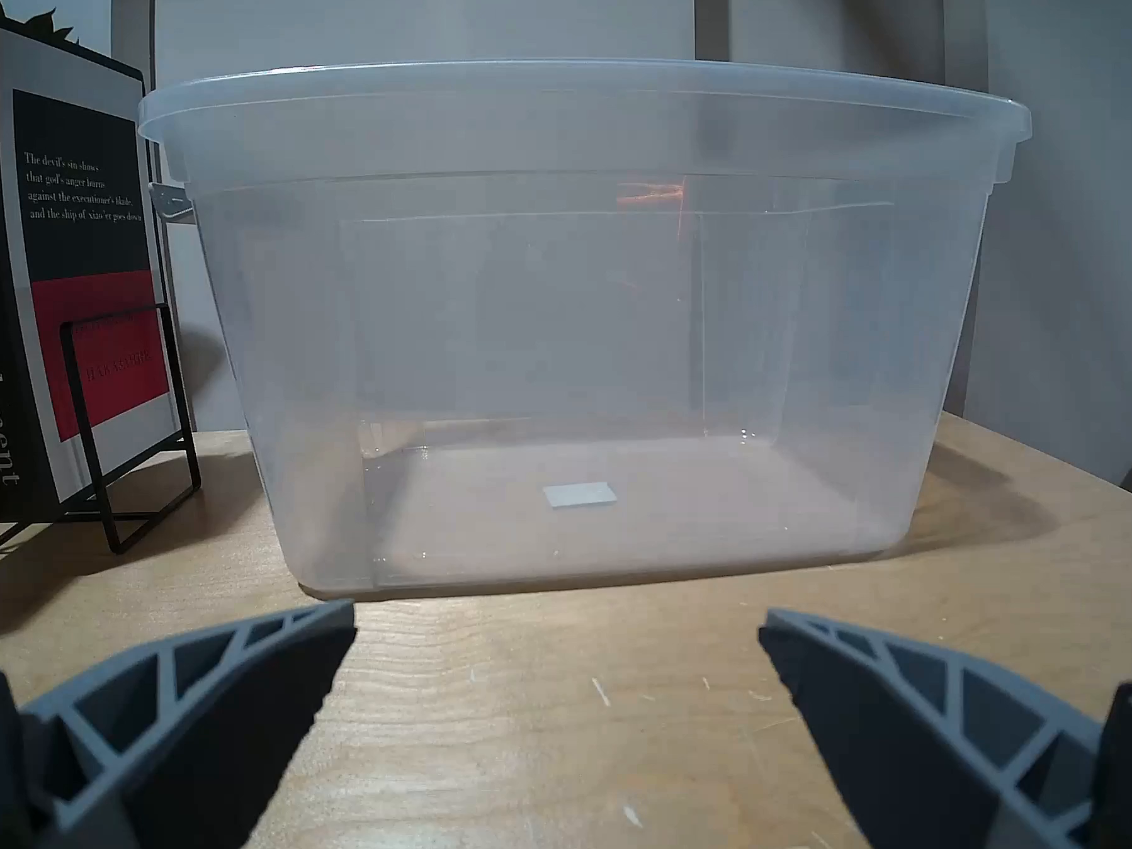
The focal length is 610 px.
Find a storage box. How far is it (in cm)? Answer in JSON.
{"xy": [580, 342], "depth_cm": 25.4}
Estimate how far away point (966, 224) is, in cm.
26.0
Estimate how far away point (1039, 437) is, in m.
1.633
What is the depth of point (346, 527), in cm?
27.1
